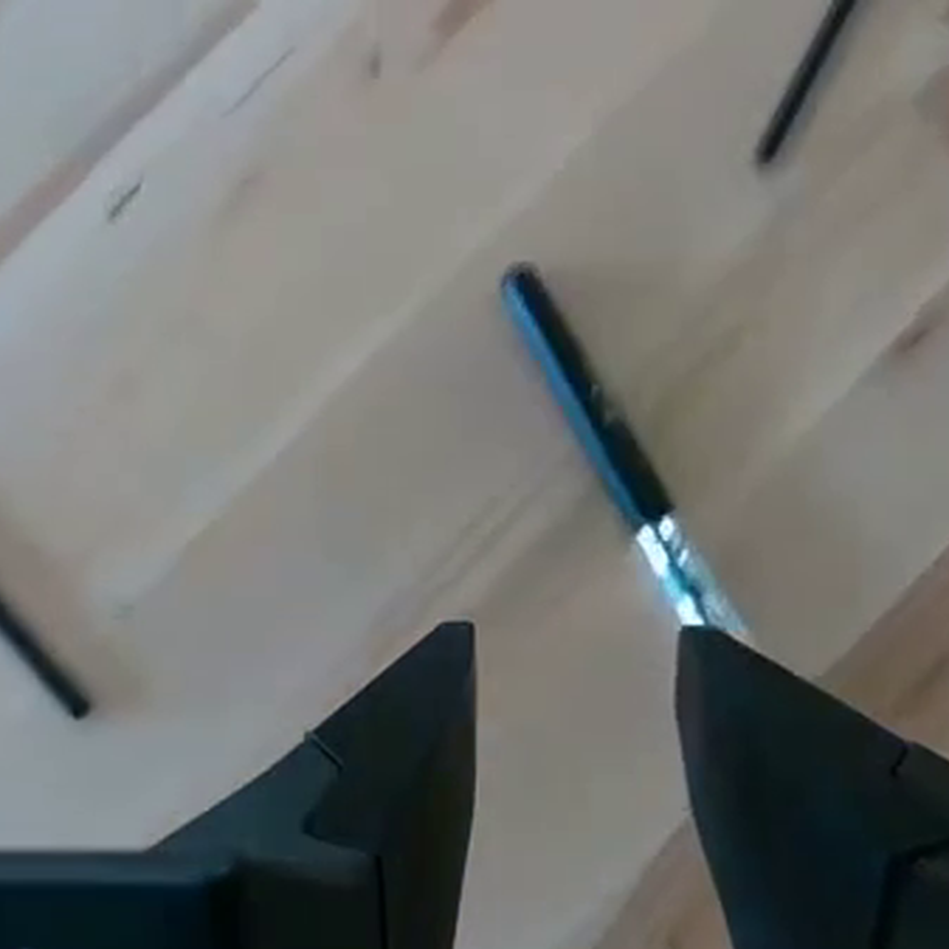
**How far forward, along the gripper's axis, is the silvery ferrule at pixel [665, 558] from the tips of the jaws, in metres? Digits only.**
0.108

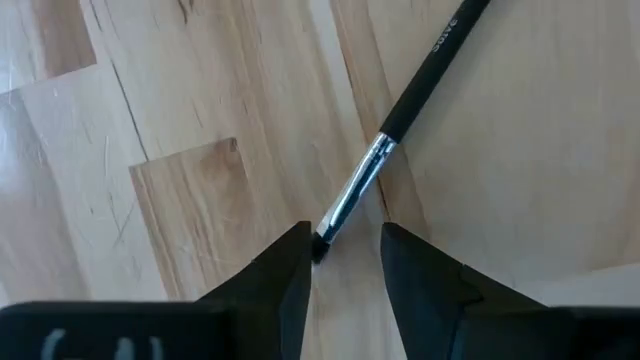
**How far forward, along the gripper's axis, is the makeup brush at pixel [420, 85] from the tips of the jaws, in metres? Digits only.**
0.014

